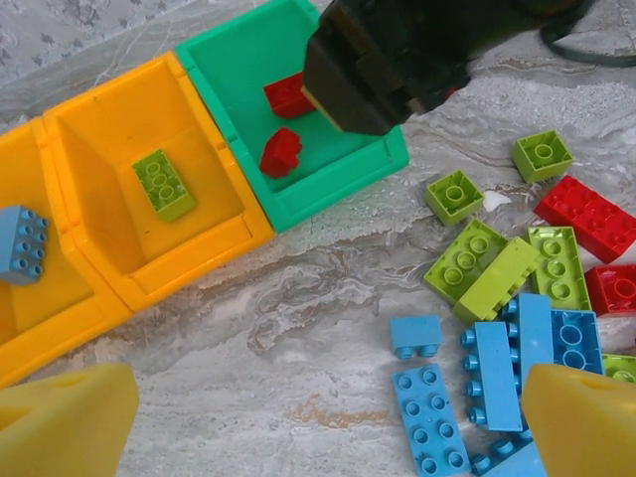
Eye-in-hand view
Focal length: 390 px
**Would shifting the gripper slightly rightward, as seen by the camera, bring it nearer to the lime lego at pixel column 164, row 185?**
no

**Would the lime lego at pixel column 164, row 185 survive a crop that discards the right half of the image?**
yes

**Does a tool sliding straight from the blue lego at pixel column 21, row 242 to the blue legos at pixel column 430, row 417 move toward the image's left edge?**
no

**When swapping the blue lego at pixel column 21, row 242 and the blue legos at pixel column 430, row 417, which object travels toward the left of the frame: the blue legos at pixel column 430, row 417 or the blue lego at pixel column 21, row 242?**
the blue legos

